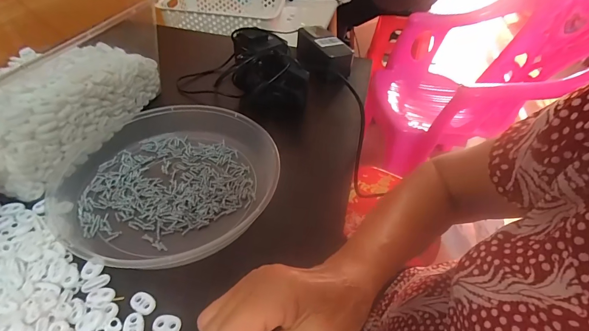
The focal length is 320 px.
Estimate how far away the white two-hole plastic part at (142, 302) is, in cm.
27.6
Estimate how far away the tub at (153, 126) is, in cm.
36.7
